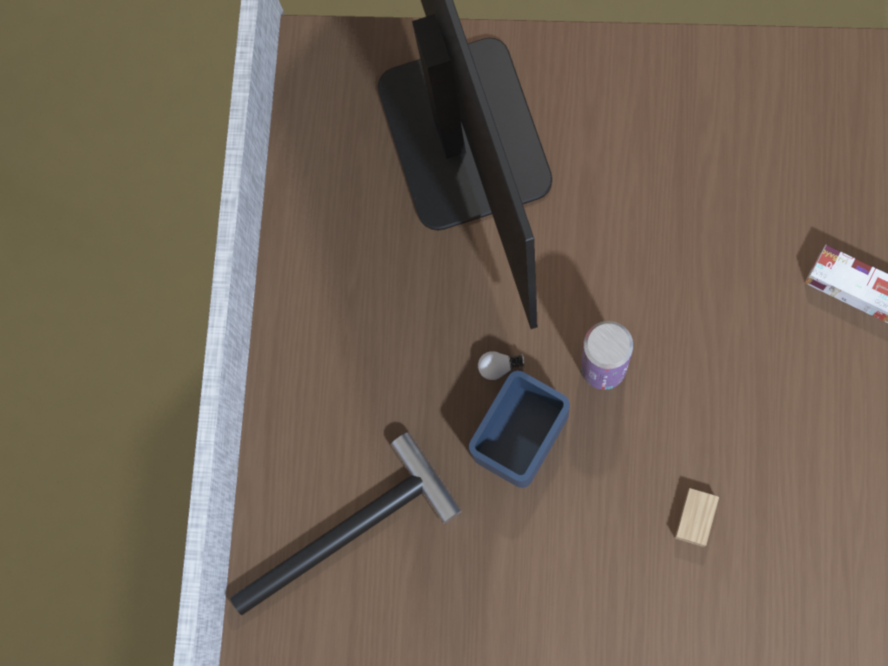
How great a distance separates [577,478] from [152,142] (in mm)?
1431

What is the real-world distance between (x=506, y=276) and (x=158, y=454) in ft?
3.70

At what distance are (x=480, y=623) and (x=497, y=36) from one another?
0.72 metres

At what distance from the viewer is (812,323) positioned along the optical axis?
1564 millimetres

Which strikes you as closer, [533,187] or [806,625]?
[806,625]

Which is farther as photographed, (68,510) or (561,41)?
(68,510)

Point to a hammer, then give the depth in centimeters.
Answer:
(358, 524), 152.7 centimeters

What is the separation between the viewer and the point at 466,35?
1.68 meters

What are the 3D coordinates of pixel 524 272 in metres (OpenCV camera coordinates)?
(0.078, -0.059, 1.306)

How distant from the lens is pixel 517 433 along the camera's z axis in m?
1.56

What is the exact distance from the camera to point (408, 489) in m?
1.53

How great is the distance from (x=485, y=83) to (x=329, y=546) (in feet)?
1.95

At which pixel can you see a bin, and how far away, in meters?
(519, 428), 1.560 meters

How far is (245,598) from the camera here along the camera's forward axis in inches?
59.78

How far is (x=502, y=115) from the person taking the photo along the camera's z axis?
5.379 ft

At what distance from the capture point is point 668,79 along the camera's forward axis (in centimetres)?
164.4

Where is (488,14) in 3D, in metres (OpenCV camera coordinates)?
(0.089, -0.633, 2.652)

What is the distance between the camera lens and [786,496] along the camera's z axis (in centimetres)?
152.3

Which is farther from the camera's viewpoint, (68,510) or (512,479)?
(68,510)
